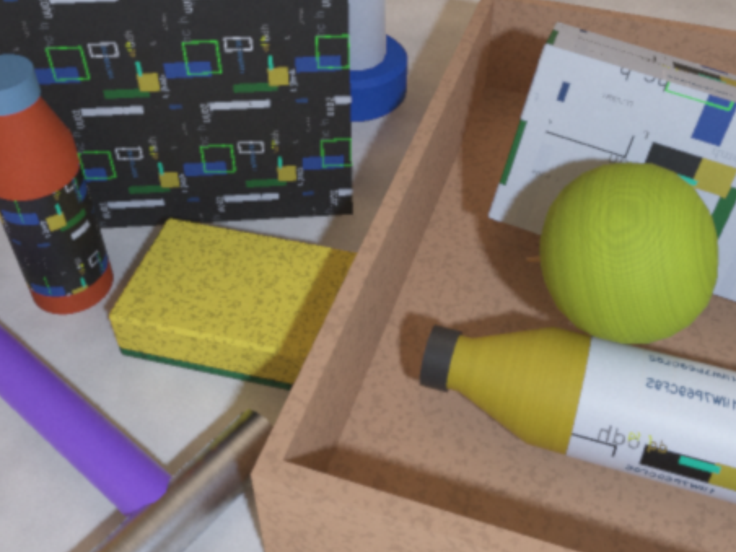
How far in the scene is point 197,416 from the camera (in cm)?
42.8

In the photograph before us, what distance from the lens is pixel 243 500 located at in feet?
1.305

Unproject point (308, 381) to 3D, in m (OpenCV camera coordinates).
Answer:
(-0.024, 0.042, 0.350)

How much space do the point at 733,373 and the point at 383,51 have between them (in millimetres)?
315

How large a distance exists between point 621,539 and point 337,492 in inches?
5.57

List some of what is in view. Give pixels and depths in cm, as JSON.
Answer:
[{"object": "box", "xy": [714, 137], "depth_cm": 40.6}, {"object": "hammer", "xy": [72, 433], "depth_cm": 39.3}, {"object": "bottle", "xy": [653, 416], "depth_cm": 36.4}]

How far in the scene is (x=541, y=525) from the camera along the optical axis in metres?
0.386

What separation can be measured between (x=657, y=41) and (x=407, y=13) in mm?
220

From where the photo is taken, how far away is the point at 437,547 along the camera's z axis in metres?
0.315

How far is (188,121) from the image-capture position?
0.461 meters

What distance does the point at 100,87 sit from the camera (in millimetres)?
441

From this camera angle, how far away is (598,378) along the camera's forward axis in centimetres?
37.2

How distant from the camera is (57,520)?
392mm

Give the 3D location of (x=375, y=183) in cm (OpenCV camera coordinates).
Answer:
(0.5, -6.0, 54.4)
